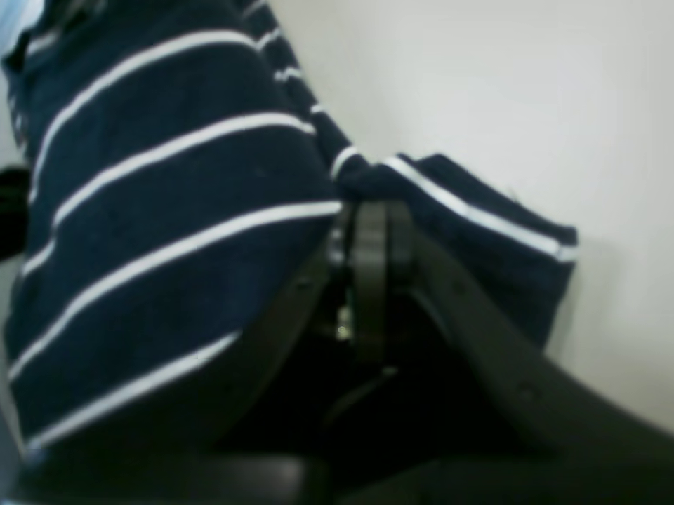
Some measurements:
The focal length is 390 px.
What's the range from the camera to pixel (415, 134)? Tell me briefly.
Close to 12 centimeters.
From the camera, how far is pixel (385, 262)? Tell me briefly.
Maybe 9 centimeters.
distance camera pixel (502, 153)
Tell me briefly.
11 centimeters or so.
